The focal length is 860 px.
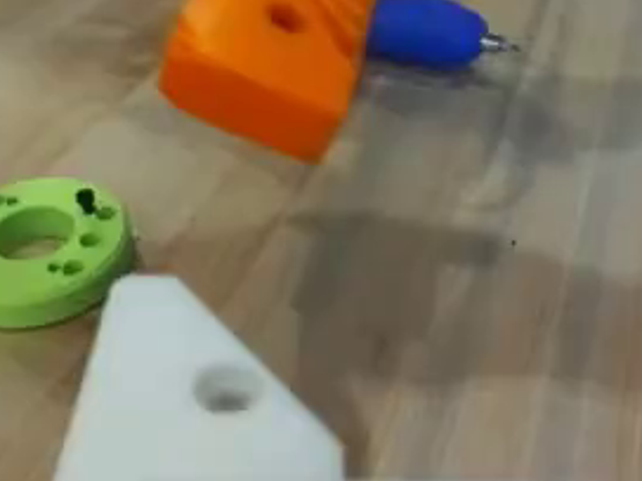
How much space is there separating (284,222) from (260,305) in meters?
0.06

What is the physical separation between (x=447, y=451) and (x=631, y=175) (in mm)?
217

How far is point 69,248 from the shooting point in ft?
1.30

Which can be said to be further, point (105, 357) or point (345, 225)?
point (345, 225)

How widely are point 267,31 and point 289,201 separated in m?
0.28

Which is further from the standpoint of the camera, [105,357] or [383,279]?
[383,279]

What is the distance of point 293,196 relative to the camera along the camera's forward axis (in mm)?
458

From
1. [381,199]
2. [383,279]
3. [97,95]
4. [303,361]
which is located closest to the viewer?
[303,361]

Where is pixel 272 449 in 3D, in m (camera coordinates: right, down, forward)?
(-0.007, 0.030, 0.126)

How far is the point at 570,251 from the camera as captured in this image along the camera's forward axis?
42.7 centimetres

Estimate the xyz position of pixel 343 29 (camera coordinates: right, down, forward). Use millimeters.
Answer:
(5, -47, 190)

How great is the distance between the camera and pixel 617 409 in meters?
0.35

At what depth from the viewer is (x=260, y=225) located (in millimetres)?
441

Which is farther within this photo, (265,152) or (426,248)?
(265,152)

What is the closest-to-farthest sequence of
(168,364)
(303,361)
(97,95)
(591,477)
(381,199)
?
(168,364) → (591,477) → (303,361) → (381,199) → (97,95)

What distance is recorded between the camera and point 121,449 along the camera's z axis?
0.407 feet

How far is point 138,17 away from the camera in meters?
0.61

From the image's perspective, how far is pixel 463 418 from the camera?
1.151ft

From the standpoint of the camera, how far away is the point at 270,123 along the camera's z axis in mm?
181

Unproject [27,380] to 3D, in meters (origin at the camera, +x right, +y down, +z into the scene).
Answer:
(-0.122, 0.058, 0.365)

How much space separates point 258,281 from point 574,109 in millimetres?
243

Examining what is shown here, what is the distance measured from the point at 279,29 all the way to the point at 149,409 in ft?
0.29

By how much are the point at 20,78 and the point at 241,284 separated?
244mm
